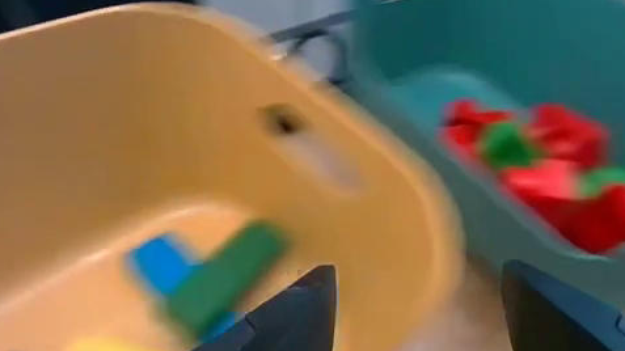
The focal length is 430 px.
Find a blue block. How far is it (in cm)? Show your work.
Location: (163, 259)
Edge pixels: (143, 280), (180, 243)
Span in pixels = sqrt((180 - 143)**2 + (280 - 243)**2) = 52 px
Physical span ~ 2.6 cm
Distance = focal length * physical span / span in pixels = 430 * 2.6 / 52 = 21.5 cm
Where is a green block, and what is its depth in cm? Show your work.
Location: (223, 278)
Edge pixels: (179, 324), (273, 226)
Span in pixels = sqrt((273 - 179)**2 + (324 - 226)**2) = 136 px
Physical span ~ 7.1 cm
Distance = focal length * physical span / span in pixels = 430 * 7.1 / 136 = 22.4 cm
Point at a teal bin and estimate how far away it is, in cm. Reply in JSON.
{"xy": [515, 42], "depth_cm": 35.8}
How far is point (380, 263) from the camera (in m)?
0.192
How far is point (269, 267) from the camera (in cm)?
24.0
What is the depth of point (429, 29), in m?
0.355
